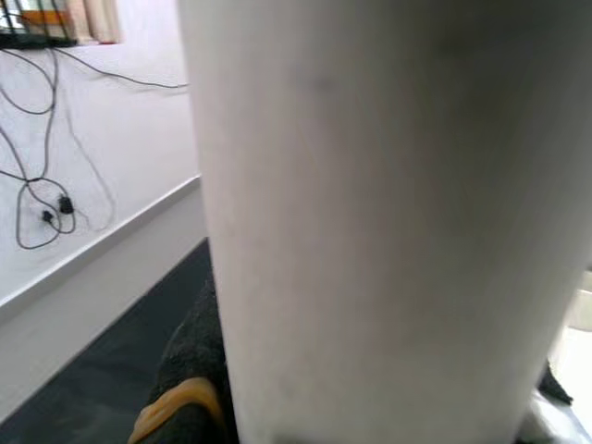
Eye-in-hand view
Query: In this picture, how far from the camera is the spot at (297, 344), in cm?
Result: 5.9 centimetres
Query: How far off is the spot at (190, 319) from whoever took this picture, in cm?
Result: 7.5 centimetres
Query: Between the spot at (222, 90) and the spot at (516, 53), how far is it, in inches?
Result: 1.3 inches
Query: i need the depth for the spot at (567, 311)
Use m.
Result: 0.058 metres
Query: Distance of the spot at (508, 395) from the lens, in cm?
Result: 6.1 centimetres
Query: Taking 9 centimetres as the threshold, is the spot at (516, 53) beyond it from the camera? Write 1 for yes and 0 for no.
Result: 0
